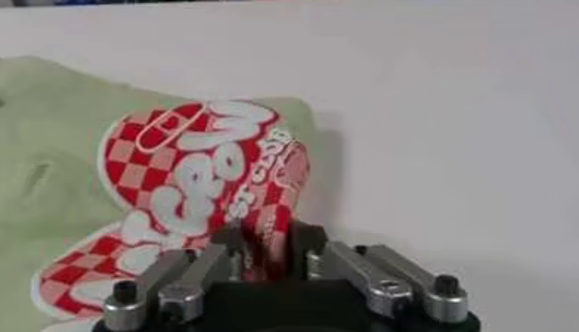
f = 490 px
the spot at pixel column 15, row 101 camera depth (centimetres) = 34
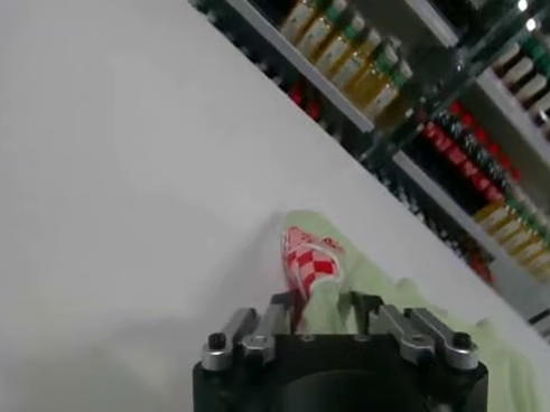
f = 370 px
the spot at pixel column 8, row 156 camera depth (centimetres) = 19
